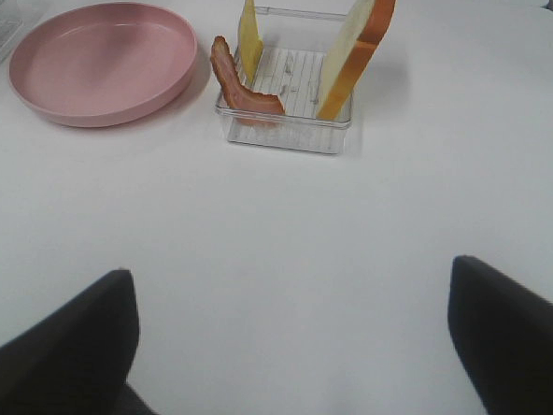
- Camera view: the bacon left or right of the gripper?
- Left.
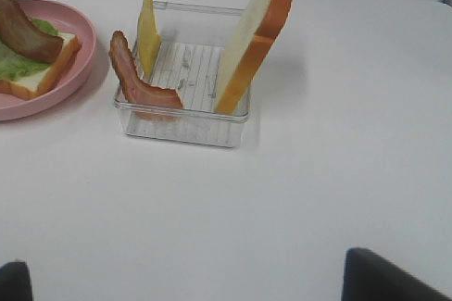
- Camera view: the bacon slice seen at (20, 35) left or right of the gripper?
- Left.
